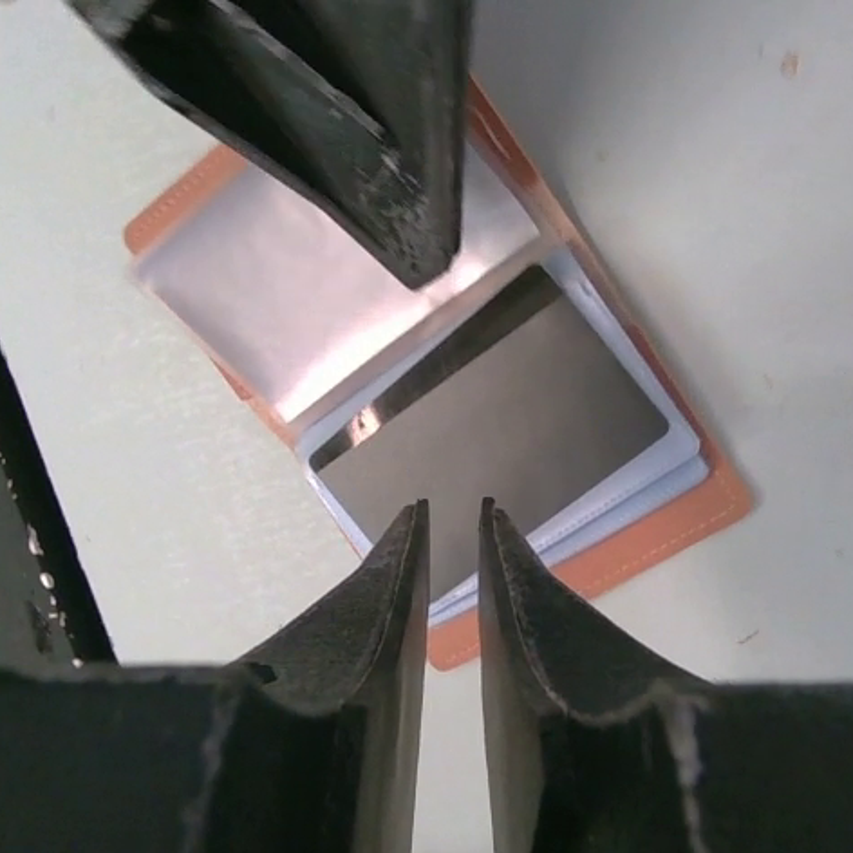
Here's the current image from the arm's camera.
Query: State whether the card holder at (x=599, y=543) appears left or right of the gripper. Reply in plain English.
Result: To grasp the card holder at (x=599, y=543), the jaws have to slide right.
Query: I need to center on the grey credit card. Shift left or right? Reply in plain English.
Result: The side of the gripper that the grey credit card is on is the right.
